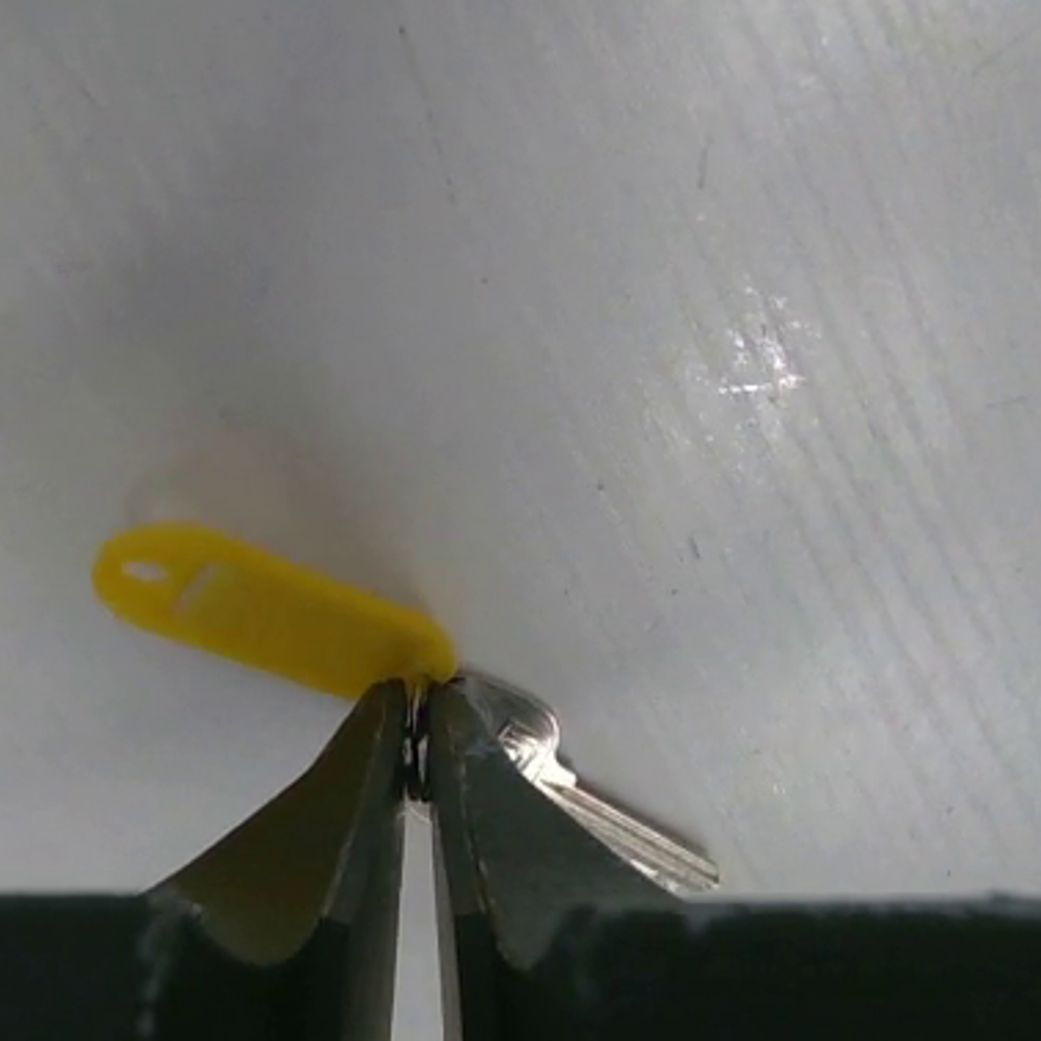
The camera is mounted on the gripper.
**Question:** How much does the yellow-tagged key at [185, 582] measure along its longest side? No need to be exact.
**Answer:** approx. 5 cm

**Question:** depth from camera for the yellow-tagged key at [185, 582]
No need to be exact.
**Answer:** approx. 14 cm

